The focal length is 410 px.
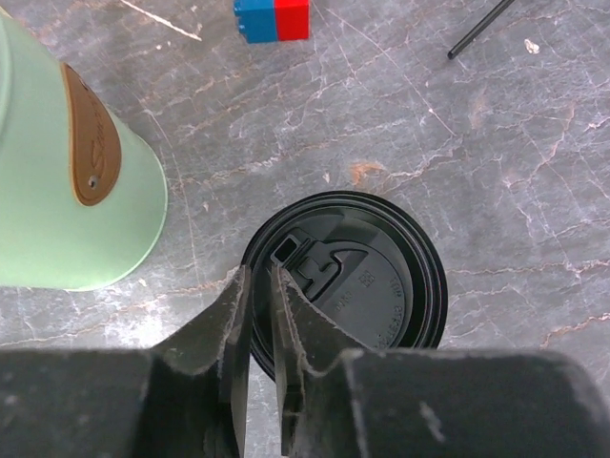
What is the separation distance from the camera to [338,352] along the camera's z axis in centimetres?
7.7

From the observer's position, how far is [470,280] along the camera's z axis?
232 millimetres

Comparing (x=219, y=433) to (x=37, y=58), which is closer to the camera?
(x=219, y=433)

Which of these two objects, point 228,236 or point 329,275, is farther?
point 228,236

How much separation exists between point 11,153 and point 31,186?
0.015m

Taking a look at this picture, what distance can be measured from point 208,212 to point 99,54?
132 mm

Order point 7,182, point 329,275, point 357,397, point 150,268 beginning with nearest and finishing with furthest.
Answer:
point 357,397 → point 7,182 → point 329,275 → point 150,268

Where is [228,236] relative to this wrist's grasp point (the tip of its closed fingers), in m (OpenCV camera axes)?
(-0.029, -0.013, 0.089)

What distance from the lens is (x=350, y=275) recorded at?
0.602 feet

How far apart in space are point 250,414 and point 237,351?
0.483 ft

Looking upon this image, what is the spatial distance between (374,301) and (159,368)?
0.502 feet

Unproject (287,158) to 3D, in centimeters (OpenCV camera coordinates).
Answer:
(-1.1, -4.1, 24.5)

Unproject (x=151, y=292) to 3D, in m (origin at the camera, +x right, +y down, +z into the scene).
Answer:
(-0.090, 0.037, 0.232)

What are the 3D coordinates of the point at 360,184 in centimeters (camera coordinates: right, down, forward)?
(3.1, -2.6, 24.2)

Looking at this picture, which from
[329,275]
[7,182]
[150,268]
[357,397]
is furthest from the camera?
[150,268]

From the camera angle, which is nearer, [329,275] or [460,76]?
[329,275]

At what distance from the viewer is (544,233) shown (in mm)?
237

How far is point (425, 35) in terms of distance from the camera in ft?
0.845

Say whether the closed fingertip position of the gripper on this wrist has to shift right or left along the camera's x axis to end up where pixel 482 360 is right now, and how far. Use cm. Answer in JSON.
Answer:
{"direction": "right", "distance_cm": 3.1}

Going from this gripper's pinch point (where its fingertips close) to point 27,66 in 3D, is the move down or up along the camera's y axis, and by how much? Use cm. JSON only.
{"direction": "up", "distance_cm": 6.8}

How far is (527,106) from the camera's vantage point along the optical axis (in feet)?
0.818

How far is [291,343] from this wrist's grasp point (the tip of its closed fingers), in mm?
68

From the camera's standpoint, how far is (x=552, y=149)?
245 millimetres

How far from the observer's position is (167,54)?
0.257 meters

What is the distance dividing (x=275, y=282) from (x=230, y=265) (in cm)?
10.9

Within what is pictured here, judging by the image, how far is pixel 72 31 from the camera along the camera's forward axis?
0.261 metres

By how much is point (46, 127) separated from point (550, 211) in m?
0.247
